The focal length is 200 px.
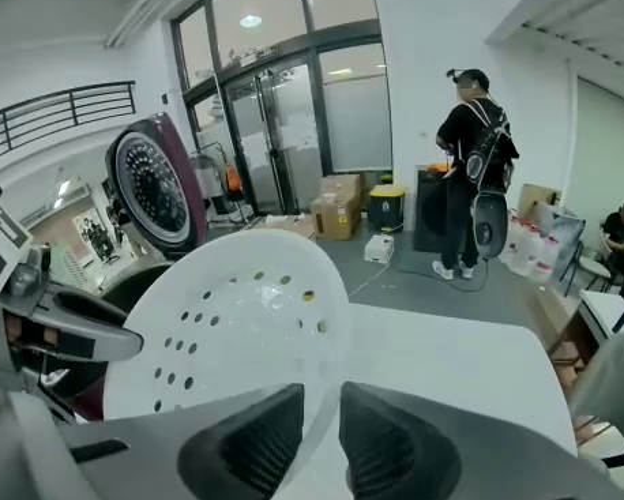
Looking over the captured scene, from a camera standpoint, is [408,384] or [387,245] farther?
[387,245]

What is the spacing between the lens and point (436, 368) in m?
0.283

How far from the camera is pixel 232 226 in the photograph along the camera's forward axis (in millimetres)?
3748

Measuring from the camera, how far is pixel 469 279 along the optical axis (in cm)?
153.0

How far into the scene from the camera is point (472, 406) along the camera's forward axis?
0.678 ft

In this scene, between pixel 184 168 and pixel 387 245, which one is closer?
pixel 184 168

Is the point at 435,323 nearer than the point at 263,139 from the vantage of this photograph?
Yes

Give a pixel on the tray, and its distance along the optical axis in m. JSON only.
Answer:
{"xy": [233, 319], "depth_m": 0.165}

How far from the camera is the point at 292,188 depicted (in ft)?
11.361

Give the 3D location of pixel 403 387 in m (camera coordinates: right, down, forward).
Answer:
(0.148, 0.219, 0.267)

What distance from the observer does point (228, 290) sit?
177 millimetres

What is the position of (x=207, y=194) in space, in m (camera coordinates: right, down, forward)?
(-1.909, -1.060, 3.605)

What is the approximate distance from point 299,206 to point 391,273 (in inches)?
88.69

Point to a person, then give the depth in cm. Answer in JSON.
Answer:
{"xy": [454, 200], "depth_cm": 125.8}

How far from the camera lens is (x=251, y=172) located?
358.2cm

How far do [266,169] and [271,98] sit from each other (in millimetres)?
1131

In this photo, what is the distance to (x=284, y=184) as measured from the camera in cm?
346.4

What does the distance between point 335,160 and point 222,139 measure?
208.8 centimetres

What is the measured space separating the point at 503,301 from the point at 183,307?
2.036 m
